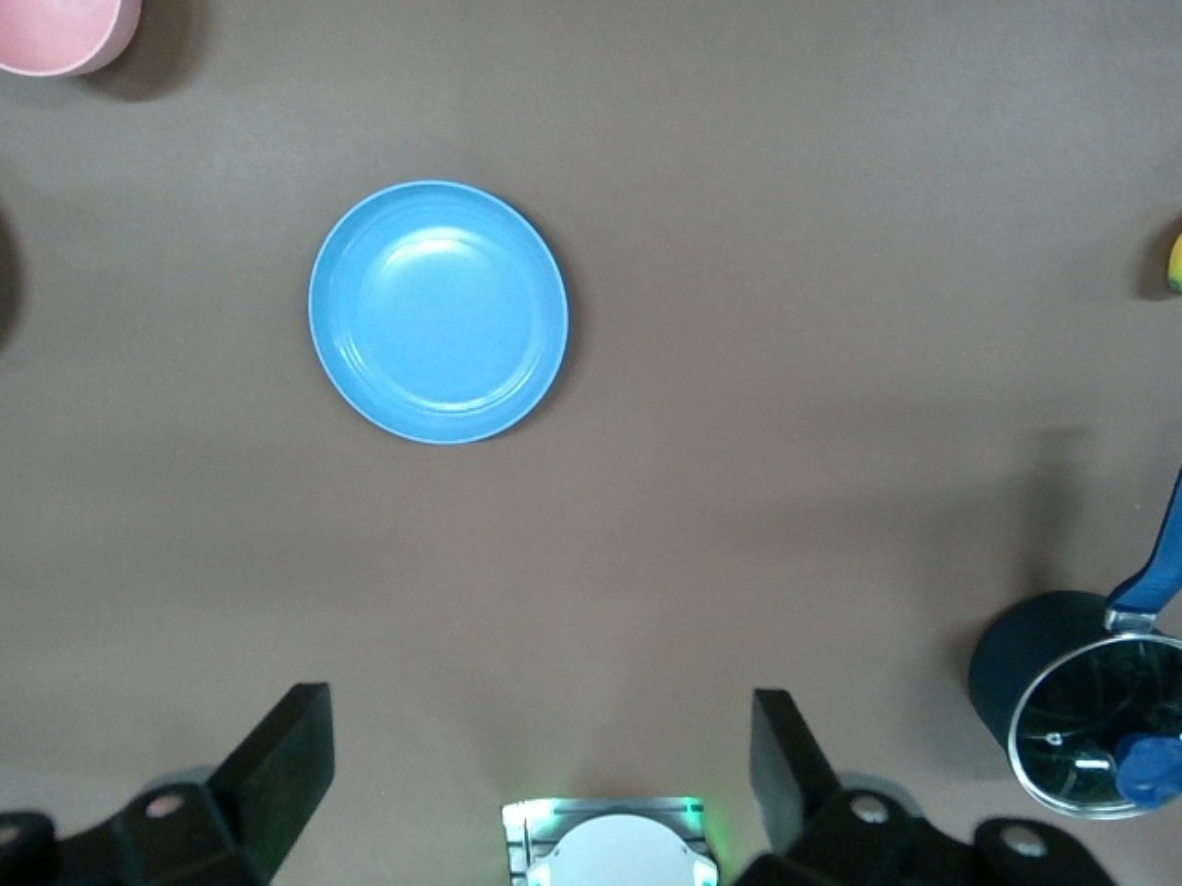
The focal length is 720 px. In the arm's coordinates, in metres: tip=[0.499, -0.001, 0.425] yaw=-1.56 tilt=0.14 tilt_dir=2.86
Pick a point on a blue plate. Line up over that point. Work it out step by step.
Blue plate: at (440, 309)
Going straight down, the gripper lands at: (598, 386)
Gap right in the image ≈ -0.123 m
Gap up in the image ≈ 0.063 m
Image right, in the arm's axes = (cos(yaw), sin(yaw)) = (cos(-1.56), sin(-1.56)) = (0.011, -1.000)
Image up, in the arm's axes = (-sin(yaw), cos(yaw)) = (1.000, 0.011)
Move = gap right * image right + gap up * image up = -0.123 * (0.011, -1.000) + 0.063 * (1.000, 0.011) = (0.062, 0.124) m
Goal = tip + move = (0.499, -0.001) + (0.062, 0.124) = (0.561, 0.123) m
Distance to move = sqrt(0.062^2 + 0.124^2) = 0.139 m
Lined up before the move (within 0.02 m)? 0.139 >= 0.02, so no
